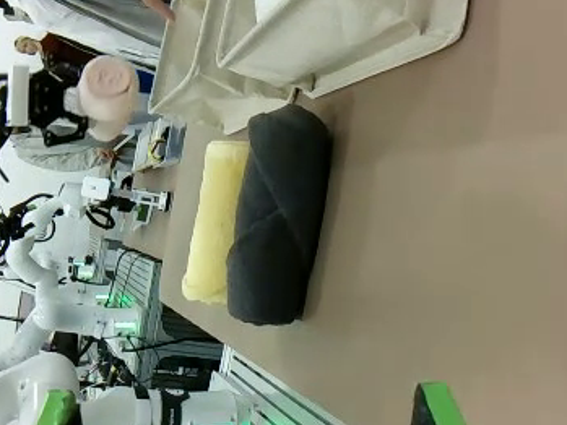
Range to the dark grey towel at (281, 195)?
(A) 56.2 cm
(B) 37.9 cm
A
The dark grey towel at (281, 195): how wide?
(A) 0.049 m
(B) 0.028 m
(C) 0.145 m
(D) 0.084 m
D
